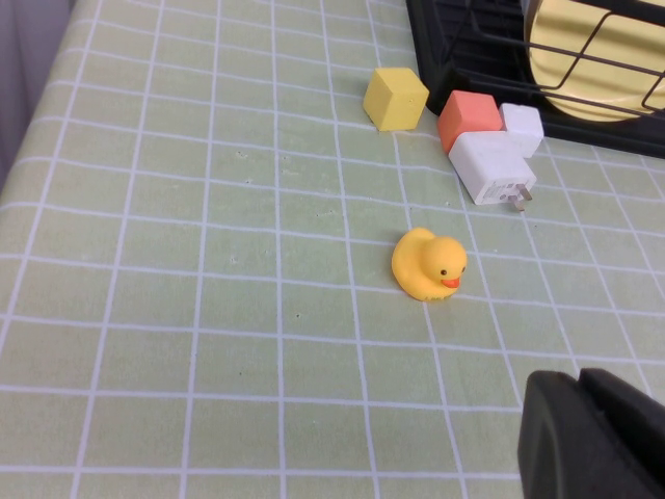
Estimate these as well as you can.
<question>Measure the width of the white plug adapter @ x=495, y=174 from the image. (Unit: cm)</question>
<answer>5.0 centimetres.</answer>
<question>Which one is closer up, the rubber duck @ x=428, y=260 or the orange block @ x=470, y=111?</question>
<answer>The rubber duck.</answer>
<question>What distance separates the rack @ x=472, y=49 from the camera? (Unit: cm)</question>
<answer>55.6 centimetres.</answer>
